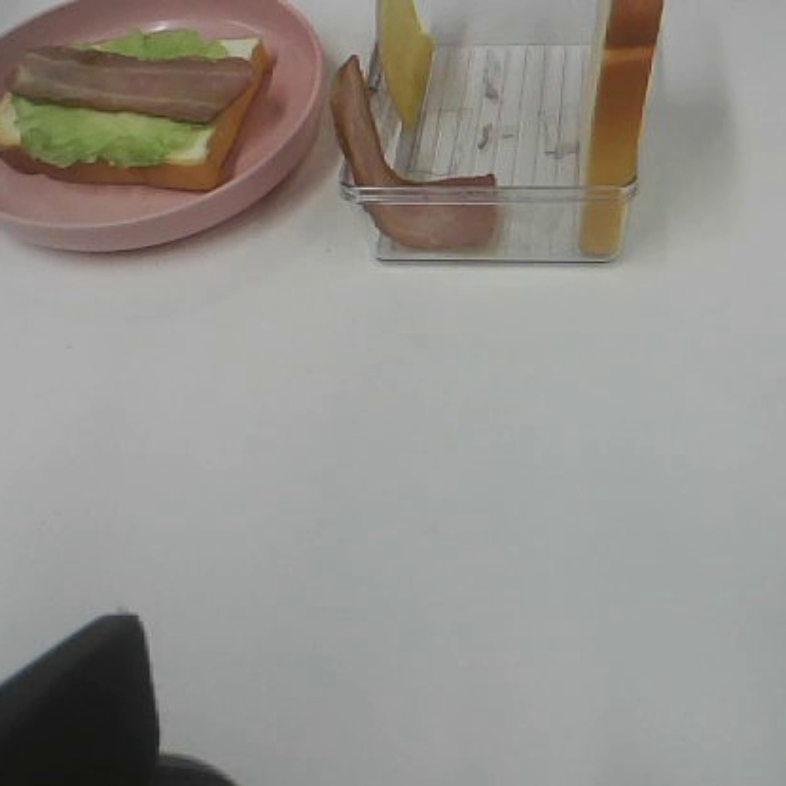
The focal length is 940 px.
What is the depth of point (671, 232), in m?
0.45
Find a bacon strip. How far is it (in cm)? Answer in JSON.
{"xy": [192, 89], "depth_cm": 49.5}
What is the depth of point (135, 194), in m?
0.48
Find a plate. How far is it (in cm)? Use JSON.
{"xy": [40, 209], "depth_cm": 47.8}
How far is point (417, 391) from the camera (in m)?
0.41
